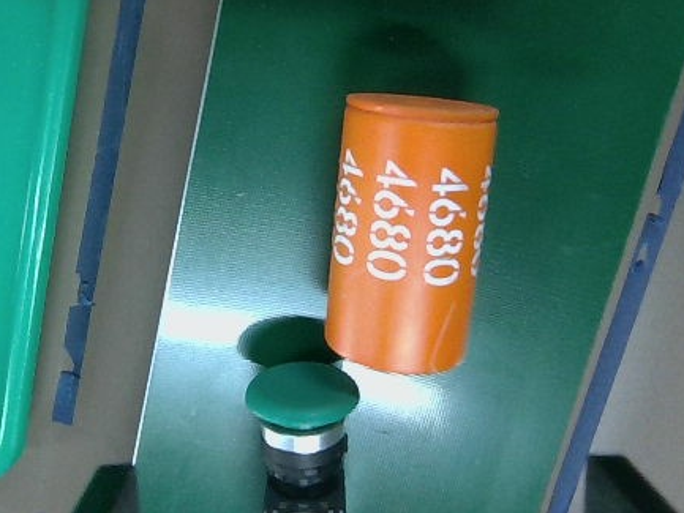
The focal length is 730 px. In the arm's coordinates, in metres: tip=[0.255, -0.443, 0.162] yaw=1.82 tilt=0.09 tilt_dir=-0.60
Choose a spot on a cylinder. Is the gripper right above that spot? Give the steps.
Cylinder: pixel (409, 235)
Spot straight below the gripper: (354, 367)
Error right in the image ≈ 0.016 m
Error up in the image ≈ 0.042 m
Image right, in the arm's axes = (cos(yaw), sin(yaw)) = (cos(1.82), sin(1.82)) = (-0.247, 0.969)
Image up, in the arm's axes = (-sin(yaw), cos(yaw)) = (-0.969, -0.247)
Move = error right × image right + error up × image up = 0.016 × (-0.247, 0.969) + 0.042 × (-0.969, -0.247) = (-0.045, 0.005) m
Target = tip + move = (0.255, -0.443) + (-0.045, 0.005) = (0.210, -0.438) m
Distance to move = √((-0.045)² + 0.005²) = 0.045 m
Lined up (within 0.02 m)? 0.045 ≥ 0.02, so no
